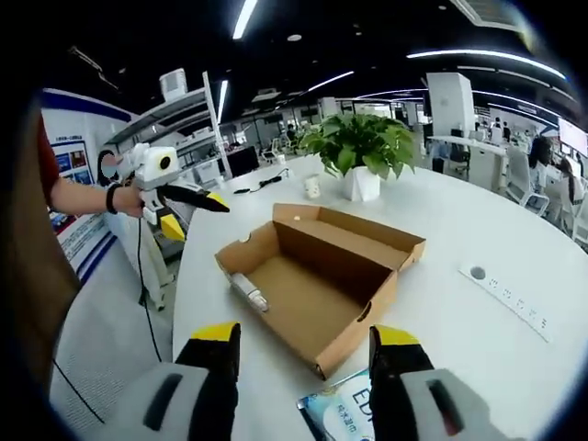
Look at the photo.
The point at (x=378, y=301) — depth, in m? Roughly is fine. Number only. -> 0.22
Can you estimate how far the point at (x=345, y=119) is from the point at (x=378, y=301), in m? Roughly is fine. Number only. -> 0.46
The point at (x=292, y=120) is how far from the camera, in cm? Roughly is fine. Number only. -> 546
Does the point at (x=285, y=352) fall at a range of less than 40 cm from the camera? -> Yes.
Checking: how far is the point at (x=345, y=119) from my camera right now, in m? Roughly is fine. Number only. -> 0.45
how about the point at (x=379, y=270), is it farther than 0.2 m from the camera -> Yes.
